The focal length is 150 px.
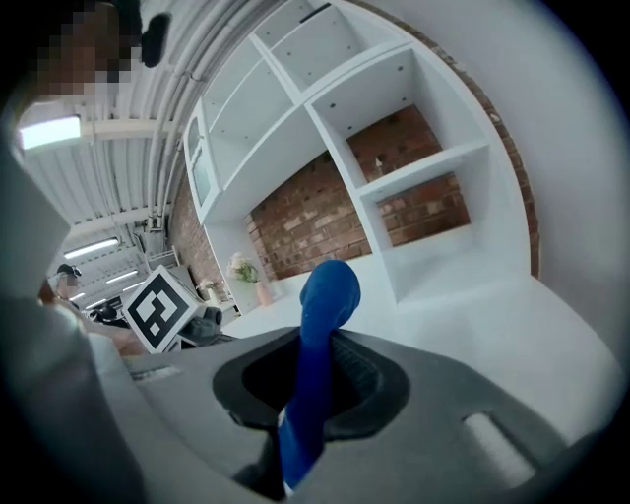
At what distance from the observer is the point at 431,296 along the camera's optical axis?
23.8 cm

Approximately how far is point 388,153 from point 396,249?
1.158 feet

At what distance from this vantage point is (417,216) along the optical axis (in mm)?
466

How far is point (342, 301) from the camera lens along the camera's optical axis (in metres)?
0.107

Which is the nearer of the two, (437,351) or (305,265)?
(437,351)

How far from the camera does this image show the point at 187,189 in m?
1.427

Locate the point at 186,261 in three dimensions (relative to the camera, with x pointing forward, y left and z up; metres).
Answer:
(2.107, 2.262, -0.171)

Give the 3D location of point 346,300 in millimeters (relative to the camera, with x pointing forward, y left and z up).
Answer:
(110, -24, -38)

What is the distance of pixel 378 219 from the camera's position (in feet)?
1.232

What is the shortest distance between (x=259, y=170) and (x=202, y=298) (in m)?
2.637

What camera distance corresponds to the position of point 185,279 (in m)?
1.947

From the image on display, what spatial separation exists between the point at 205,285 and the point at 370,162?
6.287 feet

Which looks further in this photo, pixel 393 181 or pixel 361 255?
pixel 361 255

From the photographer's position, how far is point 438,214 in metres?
0.425

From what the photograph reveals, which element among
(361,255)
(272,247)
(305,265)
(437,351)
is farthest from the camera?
(272,247)

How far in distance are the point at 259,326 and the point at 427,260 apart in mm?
600

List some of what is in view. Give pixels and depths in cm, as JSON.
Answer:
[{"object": "cloth", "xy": [322, 324], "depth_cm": 9.5}]

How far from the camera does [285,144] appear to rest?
0.386 metres
